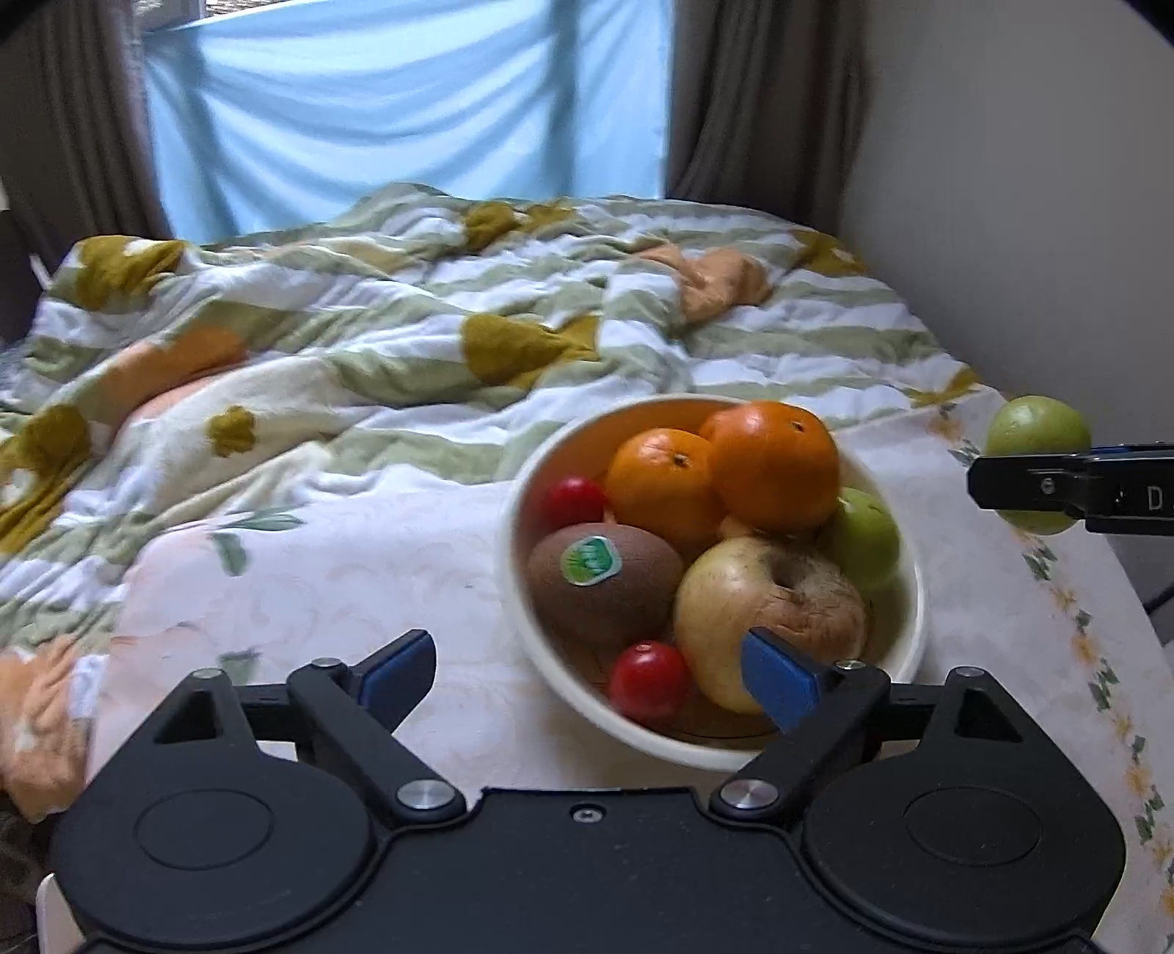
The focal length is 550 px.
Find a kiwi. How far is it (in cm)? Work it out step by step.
Position in the image: (602, 579)
Opposite edges: (583, 641), (618, 525)
Apparent size = √((618 - 583)² + (641 - 525)²) = 121 px
Physical size ≈ 4.7 cm
Depth = focal length × physical size / apparent size = 550 × 4.7 / 121 = 21.4 cm
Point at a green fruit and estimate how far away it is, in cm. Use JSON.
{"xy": [869, 539], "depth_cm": 20.9}
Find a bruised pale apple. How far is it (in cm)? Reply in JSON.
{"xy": [763, 609], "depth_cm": 17.2}
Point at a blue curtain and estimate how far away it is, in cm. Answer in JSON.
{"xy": [403, 110], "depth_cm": 98.1}
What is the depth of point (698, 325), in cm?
74.0
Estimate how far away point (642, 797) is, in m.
0.06
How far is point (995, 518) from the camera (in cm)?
28.7
